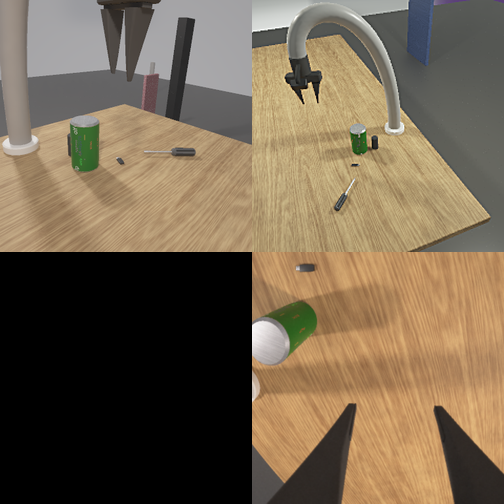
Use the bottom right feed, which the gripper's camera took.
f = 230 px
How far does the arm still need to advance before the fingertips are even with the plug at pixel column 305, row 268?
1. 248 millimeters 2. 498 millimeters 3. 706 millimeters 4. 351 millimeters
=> 1
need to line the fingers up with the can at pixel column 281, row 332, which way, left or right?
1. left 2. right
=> 1
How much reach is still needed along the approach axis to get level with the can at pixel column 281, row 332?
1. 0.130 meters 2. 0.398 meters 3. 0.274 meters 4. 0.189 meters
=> 1
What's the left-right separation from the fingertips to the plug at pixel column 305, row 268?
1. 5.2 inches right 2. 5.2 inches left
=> 2
